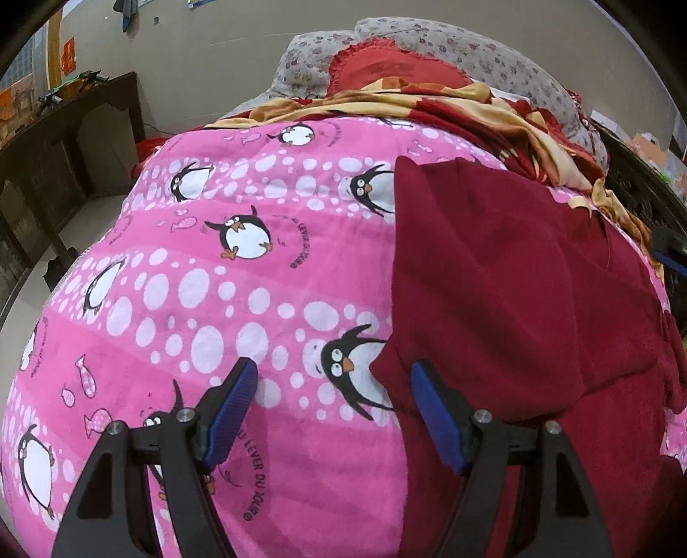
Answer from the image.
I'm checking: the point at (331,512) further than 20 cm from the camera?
no
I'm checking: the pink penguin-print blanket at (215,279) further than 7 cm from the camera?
yes
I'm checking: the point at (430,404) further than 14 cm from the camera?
no
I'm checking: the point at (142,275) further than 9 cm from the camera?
yes
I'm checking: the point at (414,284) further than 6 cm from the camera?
yes
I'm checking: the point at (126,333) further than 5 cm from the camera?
yes
